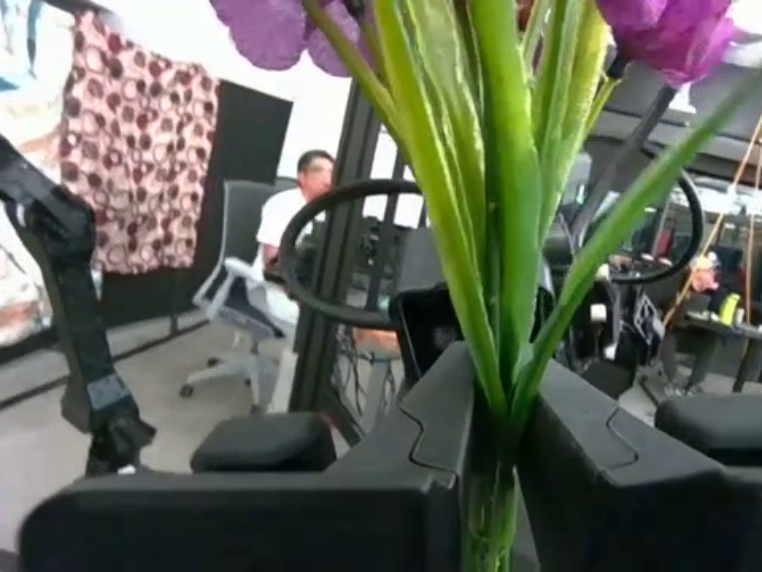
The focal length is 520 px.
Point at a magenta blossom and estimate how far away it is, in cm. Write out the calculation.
Position in the image: (673, 34)
Edges: (616, 43), (727, 43)
Size in the image = 727 − 616 = 111 px
Physical size ≈ 2.0 cm
Depth = focal length × physical size ÷ size in the image = 520 × 2.0 ÷ 111 = 9.4 cm
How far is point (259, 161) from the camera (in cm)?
373.5
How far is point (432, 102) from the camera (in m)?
0.085
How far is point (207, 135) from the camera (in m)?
3.495
